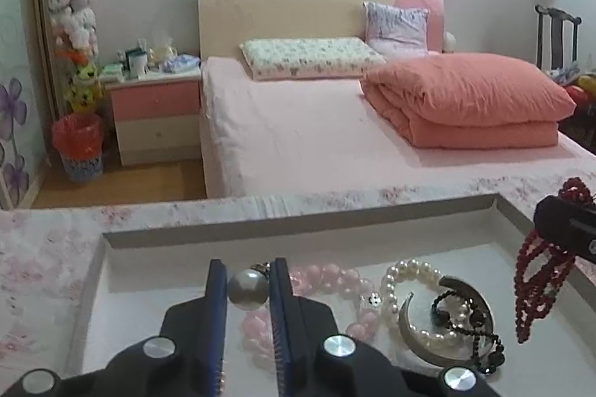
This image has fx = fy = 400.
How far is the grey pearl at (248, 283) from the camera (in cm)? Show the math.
Real size ≈ 1.4 cm
Endpoints: (248, 268), (248, 310)
Size in the image = 310 - 268 = 42 px
Distance from the camera = focal length × real size / size in the image = 400 × 1.4 / 42 = 13.3 cm
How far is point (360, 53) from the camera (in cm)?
180.6
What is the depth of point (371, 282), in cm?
24.9
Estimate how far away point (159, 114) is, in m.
1.863
